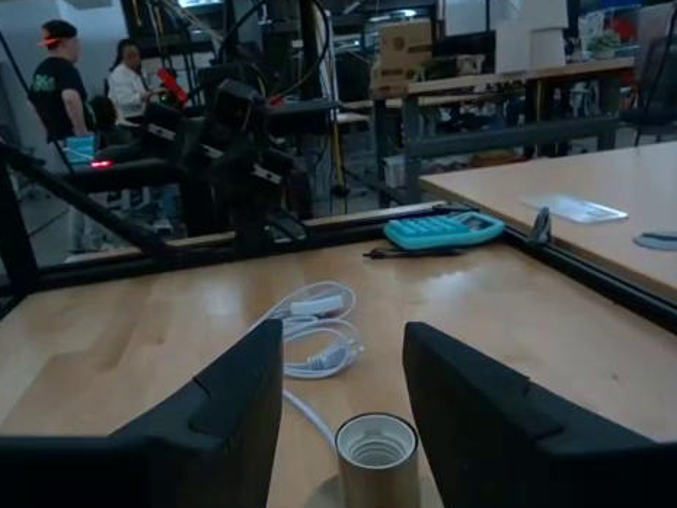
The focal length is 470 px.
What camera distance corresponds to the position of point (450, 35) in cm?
265.9

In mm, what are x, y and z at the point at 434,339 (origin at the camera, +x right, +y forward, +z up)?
(19, 96, -17)

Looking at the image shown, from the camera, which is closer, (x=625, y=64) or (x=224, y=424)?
(x=224, y=424)

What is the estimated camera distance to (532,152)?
8.093 feet

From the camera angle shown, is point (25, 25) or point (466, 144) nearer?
point (466, 144)

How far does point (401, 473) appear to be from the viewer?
253mm

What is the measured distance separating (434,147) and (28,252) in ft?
6.400

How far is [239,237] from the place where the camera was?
745 millimetres

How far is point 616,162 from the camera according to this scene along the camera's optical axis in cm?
115.1

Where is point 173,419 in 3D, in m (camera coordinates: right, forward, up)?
(-0.022, 0.062, -0.022)

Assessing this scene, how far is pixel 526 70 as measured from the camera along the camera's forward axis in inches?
97.25

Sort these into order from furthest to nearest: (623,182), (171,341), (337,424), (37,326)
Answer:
(623,182) > (37,326) > (171,341) > (337,424)

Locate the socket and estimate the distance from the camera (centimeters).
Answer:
[376,459], 26.2 centimeters

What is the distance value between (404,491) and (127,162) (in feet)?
3.382

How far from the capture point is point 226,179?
0.573 m

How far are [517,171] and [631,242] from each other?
0.533m

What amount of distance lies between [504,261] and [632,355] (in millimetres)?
240

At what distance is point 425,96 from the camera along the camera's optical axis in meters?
2.574
